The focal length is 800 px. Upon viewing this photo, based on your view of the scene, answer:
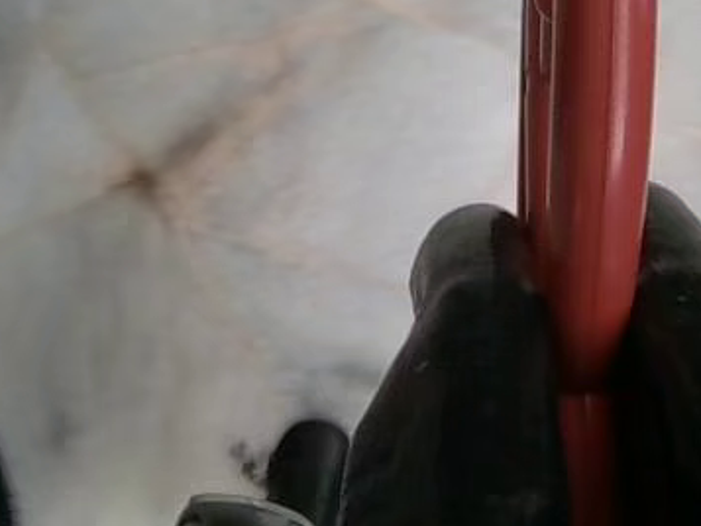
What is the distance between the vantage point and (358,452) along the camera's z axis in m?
0.06

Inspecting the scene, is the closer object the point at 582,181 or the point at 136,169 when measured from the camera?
the point at 582,181

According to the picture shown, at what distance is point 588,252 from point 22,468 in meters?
0.69

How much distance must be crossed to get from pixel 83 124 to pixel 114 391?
8.80 inches

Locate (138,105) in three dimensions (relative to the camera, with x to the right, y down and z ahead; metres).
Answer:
(-0.175, -0.132, 0.693)

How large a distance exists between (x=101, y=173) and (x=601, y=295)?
66.8 centimetres

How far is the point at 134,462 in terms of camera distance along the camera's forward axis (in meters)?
0.67

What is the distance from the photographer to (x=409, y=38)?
0.69 meters

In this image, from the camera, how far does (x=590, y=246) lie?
63mm

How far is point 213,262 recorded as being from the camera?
2.220 feet

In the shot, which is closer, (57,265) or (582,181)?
(582,181)

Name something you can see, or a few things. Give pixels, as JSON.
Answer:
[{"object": "bare red hanger", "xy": [592, 40]}]

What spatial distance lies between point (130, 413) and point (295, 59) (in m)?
0.32

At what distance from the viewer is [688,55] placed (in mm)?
690

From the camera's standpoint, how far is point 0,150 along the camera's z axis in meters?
0.70

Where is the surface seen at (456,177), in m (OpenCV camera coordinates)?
(0.092, -0.073, 0.677)

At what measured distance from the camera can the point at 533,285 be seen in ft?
0.22
